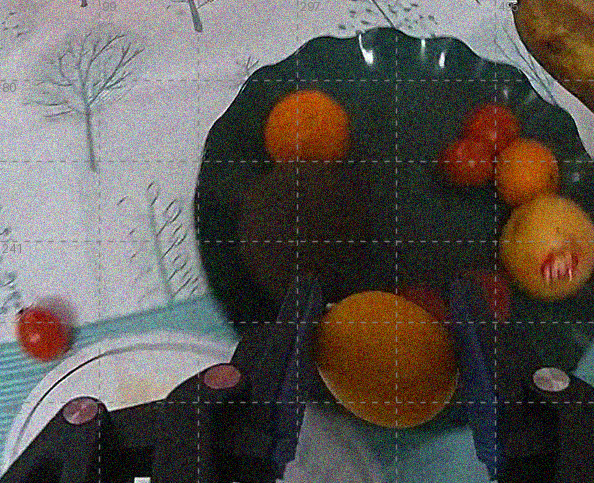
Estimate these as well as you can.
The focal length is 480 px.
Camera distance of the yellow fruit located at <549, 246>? 0.206 meters.
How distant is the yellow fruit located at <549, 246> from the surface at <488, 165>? 0.066 meters.
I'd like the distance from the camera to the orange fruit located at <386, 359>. 0.101 meters.
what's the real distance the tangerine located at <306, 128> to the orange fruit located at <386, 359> 0.161 meters.
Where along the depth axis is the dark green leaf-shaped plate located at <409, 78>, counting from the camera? 0.283 meters.
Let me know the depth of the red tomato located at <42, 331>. 0.212 meters.
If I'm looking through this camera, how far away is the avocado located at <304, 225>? 0.202 meters.
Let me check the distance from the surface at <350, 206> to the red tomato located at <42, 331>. 0.165 meters.
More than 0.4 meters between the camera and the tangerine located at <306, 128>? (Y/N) N.
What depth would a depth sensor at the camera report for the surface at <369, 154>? 0.270 meters.
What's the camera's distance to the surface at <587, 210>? 0.247 meters.
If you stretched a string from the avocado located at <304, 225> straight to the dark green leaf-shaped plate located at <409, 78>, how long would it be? 0.143 meters.
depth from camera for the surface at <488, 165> 0.250 meters.
